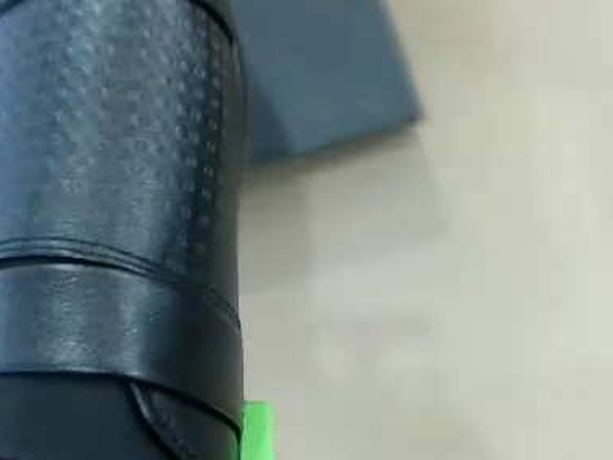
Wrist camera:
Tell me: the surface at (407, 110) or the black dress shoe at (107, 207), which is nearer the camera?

The black dress shoe at (107, 207) is closer.

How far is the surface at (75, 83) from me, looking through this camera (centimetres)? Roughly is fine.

It's 11 cm away.

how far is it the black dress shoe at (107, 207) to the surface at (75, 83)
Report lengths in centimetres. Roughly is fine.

Best guess: 3 cm.

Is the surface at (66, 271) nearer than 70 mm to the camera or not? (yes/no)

No

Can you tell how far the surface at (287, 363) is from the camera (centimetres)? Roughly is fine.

That's 39 cm.

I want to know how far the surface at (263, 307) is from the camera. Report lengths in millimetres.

Around 398 mm.

